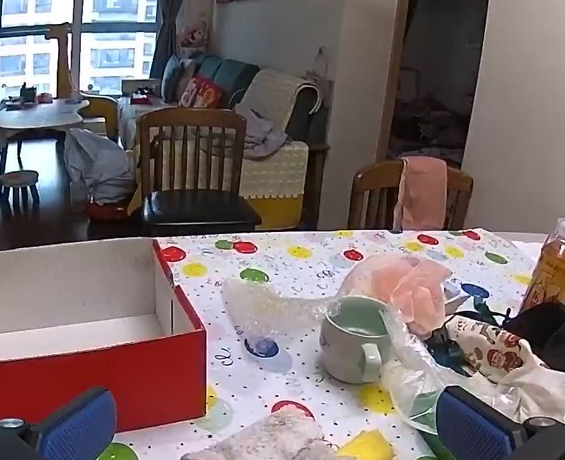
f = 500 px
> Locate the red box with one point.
(x=55, y=340)
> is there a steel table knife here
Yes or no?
No
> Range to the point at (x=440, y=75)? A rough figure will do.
Roughly 409 cm
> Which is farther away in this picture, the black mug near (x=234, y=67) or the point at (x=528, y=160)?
Not in the image
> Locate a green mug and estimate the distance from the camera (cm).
(x=352, y=340), 51 cm
